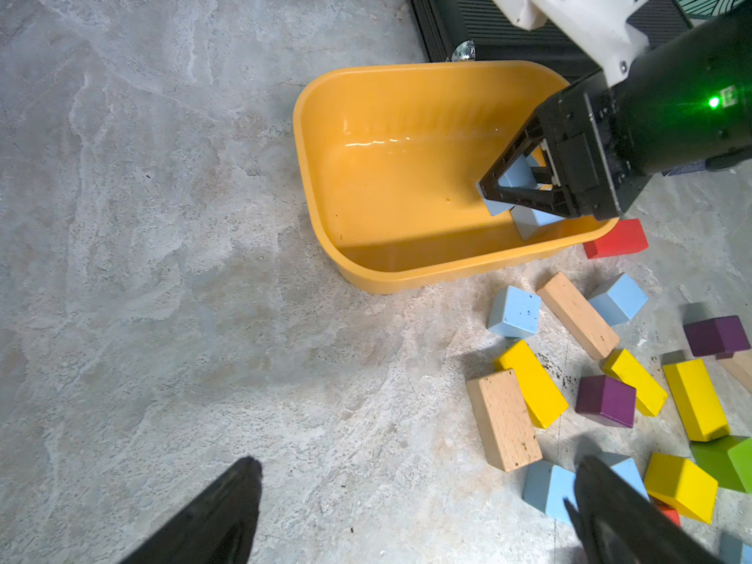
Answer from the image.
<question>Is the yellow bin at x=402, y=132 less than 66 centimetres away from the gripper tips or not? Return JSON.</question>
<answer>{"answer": true}</answer>
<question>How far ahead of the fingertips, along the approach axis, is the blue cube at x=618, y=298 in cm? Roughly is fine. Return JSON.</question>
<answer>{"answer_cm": 17}</answer>
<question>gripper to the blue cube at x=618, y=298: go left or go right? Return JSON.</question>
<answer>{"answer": "right"}</answer>
